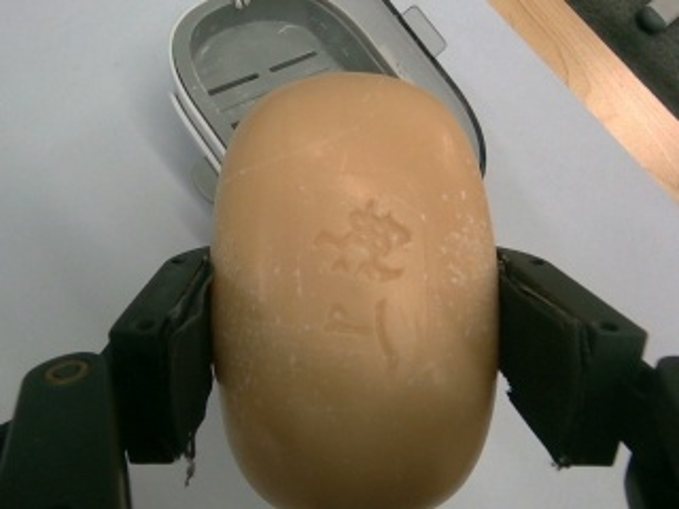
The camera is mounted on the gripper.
Point to the oval tan soap bar, then give the depth in centimeters.
353,287, 7.1 cm

Tell me how far into the scene the spot at pixel 567,56 sits, measured from the camera.
Approx. 27.7 cm

Give a pixel on the grey soap dish, and its distance along the optical axis in centimeters.
215,54, 18.0 cm

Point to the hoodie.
I can't spot any hoodie.

